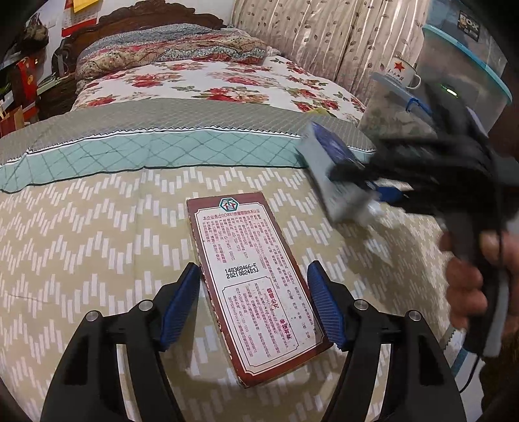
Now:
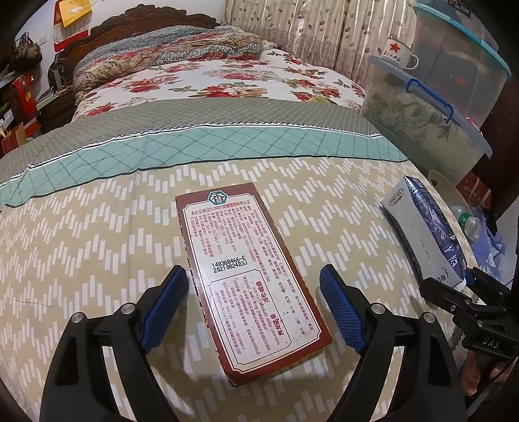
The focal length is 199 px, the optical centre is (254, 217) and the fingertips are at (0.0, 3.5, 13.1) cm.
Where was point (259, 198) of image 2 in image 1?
[268, 208]
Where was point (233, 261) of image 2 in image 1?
[245, 268]
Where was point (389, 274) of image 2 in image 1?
[381, 285]
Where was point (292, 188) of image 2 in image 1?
[295, 199]
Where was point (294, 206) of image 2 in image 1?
[297, 216]
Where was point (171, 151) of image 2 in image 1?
[178, 151]
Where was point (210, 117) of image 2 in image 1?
[216, 120]
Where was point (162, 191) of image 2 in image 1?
[168, 192]
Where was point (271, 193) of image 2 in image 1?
[276, 203]
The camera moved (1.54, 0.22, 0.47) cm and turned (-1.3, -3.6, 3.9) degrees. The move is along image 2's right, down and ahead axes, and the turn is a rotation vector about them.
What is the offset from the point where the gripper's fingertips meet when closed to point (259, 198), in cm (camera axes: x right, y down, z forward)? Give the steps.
Match in image 1: (268, 208)
Lens distortion: small
With the camera's turn undone = (268, 208) rotated by (1.3, 3.6, -3.9) degrees = (280, 202)
Disparity in x = 280 - 259 = 21 px
Pixels from centre = 280 - 254 = 26 px
Depth = (focal length * move right - pixels from centre * move ahead) / disparity = (199 * 1.54 - 26 * 0.47) / 21 = (306.46 - 12.22) / 21 = 294.24 / 21 = 14.0 cm
Right of the camera = (x - centre x) * depth / focal length = (259 - 254) * 14.0 / 199 = 0.4 cm
Down from the camera = (y - centre y) * depth / focal length = (198 - 217) * 14.0 / 199 = -1.3 cm
From the fingertips = (right, down, depth) - fingertips = (0.4, -1.3, 14.0) - (0.0, 3.5, 13.1) = (0.4, -4.8, 0.9) cm
Would the fingertips close on that exact spot? no
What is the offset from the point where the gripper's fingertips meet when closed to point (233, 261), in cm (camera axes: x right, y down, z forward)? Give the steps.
Match in image 1: (245, 268)
Lens distortion: small
With the camera's turn undone = (245, 268) rotated by (1.3, 3.6, -3.9) degrees = (261, 263)
Disparity in x = 261 - 233 = 28 px
Pixels from centre = 261 - 254 = 7 px
Depth = (focal length * move right - pixels from centre * move ahead) / disparity = (199 * 1.54 - 7 * 0.47) / 28 = (306.46 - 3.29) / 28 = 303.17 / 28 = 10.8 cm
Right of the camera = (x - centre x) * depth / focal length = (233 - 254) * 10.8 / 199 = -1.1 cm
Down from the camera = (y - centre y) * depth / focal length = (261 - 217) * 10.8 / 199 = 2.4 cm
From the fingertips = (right, down, depth) - fingertips = (-1.1, 2.4, 10.8) - (0.0, 3.5, 13.1) = (-1.1, -1.1, -2.3) cm
Would the fingertips close on that exact spot? maybe
